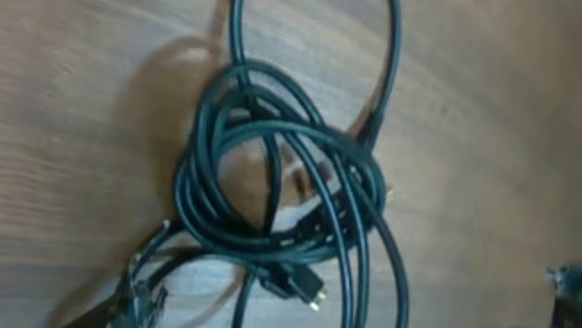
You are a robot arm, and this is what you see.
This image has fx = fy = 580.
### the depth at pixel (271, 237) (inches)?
about 12.0in

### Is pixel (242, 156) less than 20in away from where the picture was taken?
yes

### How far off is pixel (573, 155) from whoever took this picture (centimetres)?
about 64.8cm

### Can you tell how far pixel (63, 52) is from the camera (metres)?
about 0.225m

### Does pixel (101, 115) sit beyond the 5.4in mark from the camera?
yes

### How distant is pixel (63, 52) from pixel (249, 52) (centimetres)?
about 8.9cm

